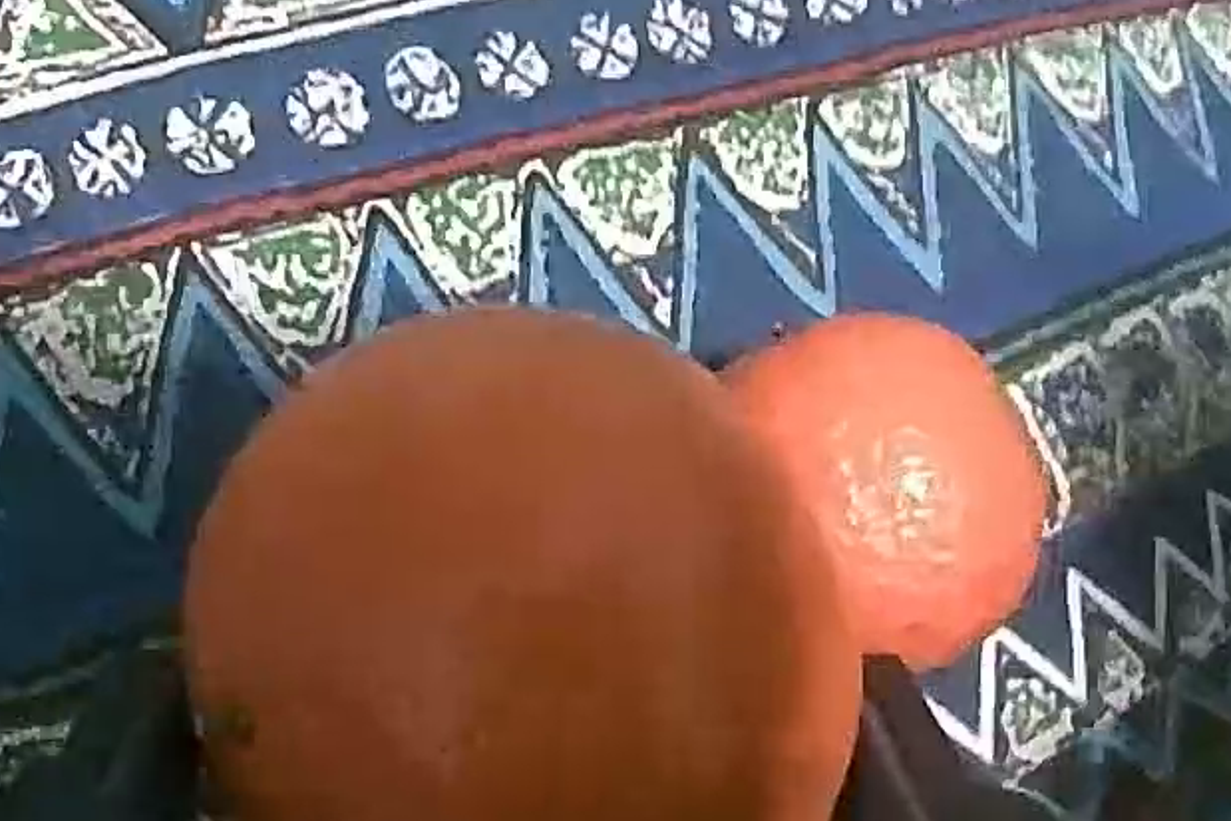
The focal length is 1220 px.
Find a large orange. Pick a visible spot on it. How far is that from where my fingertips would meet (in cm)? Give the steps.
Where the fingertips would meet: at (498, 672), depth ≈ 13.1 cm
Large orange: at (526, 668), depth ≈ 8.9 cm
Forward = object depth - fingertip depth = 8.9 - 13.1 = -4.2 cm
Right of the fingertips ≈ 0.2 cm
Down from the fingertips ≈ -1.1 cm
Distance = √(forward² + right² + down²) = √((-4.2)² + 0.2² + (-1.1)²) = 4.3 cm
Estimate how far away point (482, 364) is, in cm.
10.2
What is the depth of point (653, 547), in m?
0.094
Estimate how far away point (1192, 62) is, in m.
0.209
